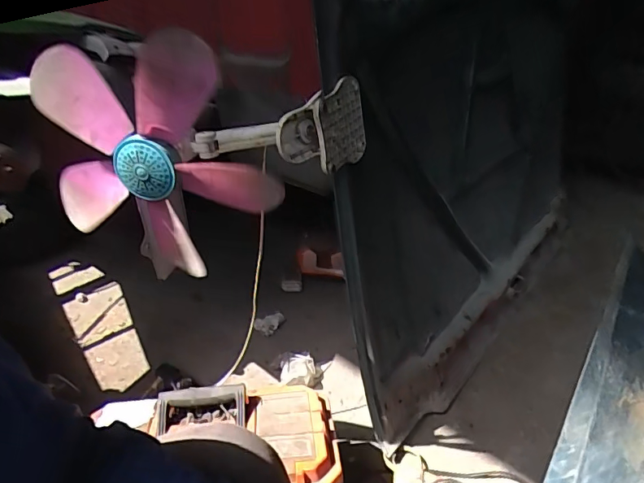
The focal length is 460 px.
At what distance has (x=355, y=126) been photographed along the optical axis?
0.622 meters

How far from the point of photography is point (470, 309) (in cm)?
107.9

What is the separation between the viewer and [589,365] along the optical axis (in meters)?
0.310

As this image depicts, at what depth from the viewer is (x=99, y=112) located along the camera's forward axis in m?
0.512

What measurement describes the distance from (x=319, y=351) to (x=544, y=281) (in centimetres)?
84.8

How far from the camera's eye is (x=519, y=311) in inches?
53.56

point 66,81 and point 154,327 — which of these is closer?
point 66,81

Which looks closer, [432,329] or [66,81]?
[66,81]

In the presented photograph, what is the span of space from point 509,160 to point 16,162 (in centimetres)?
110.3

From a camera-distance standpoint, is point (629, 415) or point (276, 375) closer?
point (629, 415)

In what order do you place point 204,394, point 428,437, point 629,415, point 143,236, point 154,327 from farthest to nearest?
point 154,327, point 428,437, point 143,236, point 204,394, point 629,415

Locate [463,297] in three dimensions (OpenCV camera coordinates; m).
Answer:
(0.321, 0.127, 1.053)

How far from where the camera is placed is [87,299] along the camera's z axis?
51.27 inches

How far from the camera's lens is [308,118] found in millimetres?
577

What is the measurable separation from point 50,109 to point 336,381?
78.0cm

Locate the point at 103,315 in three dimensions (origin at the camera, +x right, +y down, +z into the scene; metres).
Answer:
(-0.586, 0.197, 1.240)

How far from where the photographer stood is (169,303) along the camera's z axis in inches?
51.58

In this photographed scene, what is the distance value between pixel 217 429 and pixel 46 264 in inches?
48.89

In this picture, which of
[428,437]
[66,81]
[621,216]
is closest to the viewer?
[66,81]

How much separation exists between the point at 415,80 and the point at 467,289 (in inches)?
18.89

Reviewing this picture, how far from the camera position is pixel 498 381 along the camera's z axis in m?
1.131

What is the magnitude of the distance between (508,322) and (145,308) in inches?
40.17

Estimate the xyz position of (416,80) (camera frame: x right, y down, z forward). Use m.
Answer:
(0.205, -0.349, 0.999)
